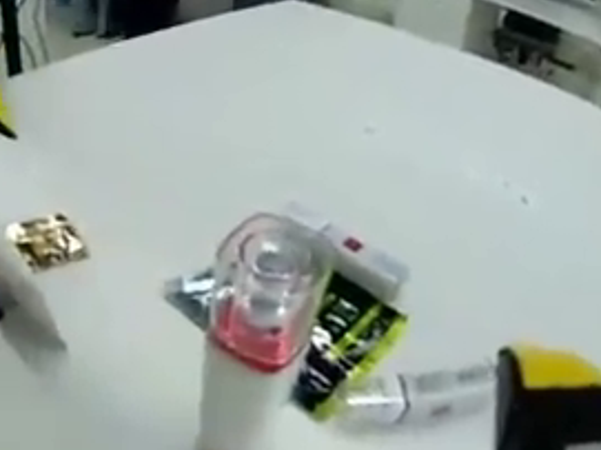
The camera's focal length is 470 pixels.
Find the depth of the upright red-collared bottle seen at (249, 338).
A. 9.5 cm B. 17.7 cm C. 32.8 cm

B

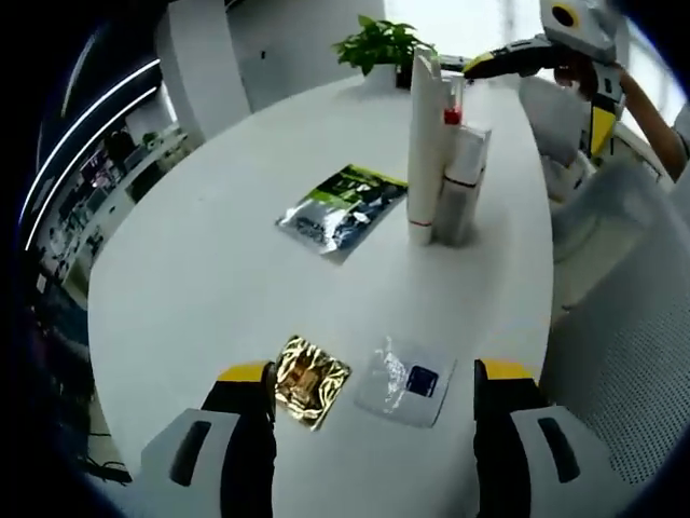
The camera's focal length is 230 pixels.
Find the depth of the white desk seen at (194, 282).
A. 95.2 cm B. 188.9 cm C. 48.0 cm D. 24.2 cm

D

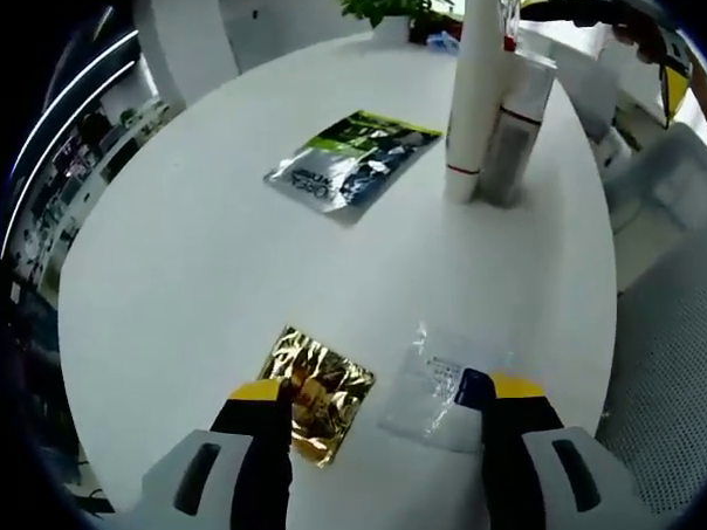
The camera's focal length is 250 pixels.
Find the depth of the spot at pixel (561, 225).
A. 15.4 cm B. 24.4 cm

A

